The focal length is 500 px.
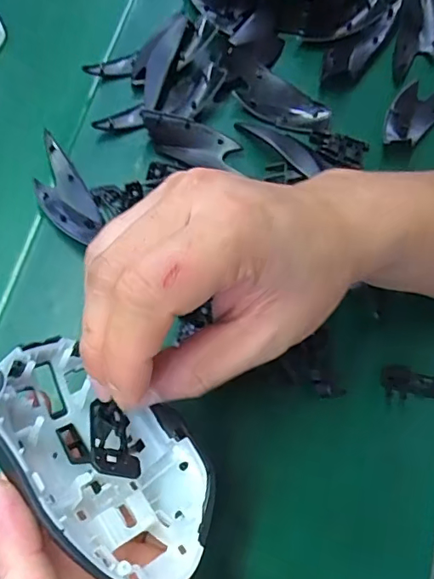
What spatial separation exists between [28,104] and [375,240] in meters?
0.291

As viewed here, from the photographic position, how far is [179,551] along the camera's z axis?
0.188 meters

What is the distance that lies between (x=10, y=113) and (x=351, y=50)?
0.270m

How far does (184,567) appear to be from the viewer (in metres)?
0.180

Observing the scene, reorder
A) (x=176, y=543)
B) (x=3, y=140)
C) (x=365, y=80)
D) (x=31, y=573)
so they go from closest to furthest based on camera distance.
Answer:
(x=31, y=573)
(x=176, y=543)
(x=3, y=140)
(x=365, y=80)

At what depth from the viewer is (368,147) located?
0.395m

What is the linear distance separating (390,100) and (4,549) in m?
0.405

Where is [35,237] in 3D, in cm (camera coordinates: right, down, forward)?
(-12.7, -3.4, 33.9)

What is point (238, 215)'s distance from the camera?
18.1 centimetres

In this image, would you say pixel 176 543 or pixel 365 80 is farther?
pixel 365 80

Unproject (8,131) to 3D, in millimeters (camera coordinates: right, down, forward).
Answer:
(-159, -116, 379)

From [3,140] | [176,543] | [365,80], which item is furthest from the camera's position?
[365,80]

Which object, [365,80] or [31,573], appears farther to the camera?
[365,80]

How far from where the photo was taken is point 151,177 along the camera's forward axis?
0.354 metres

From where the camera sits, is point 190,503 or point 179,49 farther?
point 179,49

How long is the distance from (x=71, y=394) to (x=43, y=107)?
260mm

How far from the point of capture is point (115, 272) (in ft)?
0.590

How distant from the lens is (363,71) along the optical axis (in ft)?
1.378

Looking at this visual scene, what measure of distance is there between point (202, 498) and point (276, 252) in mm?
106

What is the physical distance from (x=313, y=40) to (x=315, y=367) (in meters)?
0.264

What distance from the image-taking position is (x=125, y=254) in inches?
7.16

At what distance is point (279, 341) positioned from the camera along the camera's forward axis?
0.214m

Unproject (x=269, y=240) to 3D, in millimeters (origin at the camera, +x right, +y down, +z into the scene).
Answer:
(18, -16, 188)
